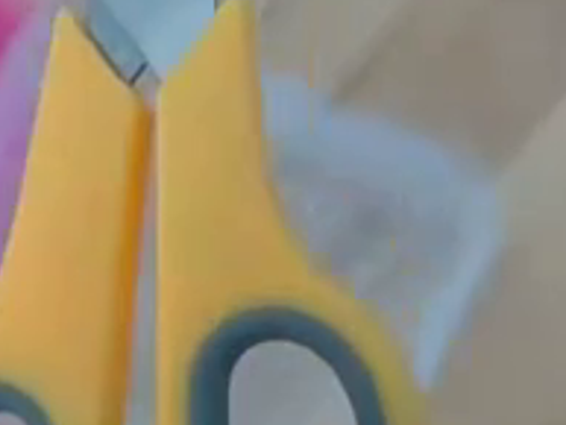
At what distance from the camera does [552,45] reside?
9.58 inches

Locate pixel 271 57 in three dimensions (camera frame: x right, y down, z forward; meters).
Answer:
(-0.003, -0.042, 0.269)

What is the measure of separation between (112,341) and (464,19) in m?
0.18

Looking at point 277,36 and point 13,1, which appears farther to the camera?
point 13,1

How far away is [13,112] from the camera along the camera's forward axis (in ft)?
0.96

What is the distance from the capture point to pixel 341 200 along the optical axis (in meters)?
0.25

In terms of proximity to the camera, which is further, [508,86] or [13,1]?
[13,1]

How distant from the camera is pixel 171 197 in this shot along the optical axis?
106mm

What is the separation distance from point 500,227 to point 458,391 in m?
0.04

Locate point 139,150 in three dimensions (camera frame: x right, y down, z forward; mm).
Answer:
(-16, -7, 108)

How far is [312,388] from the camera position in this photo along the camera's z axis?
241 mm

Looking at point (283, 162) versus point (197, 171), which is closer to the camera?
point (197, 171)

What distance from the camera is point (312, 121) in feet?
0.85

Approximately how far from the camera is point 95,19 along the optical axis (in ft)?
0.38

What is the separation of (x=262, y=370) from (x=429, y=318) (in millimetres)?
46

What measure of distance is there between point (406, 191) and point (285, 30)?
0.06 meters

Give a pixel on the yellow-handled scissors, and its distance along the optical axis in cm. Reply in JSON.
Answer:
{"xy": [104, 364], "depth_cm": 10.0}

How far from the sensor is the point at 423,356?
0.777 feet
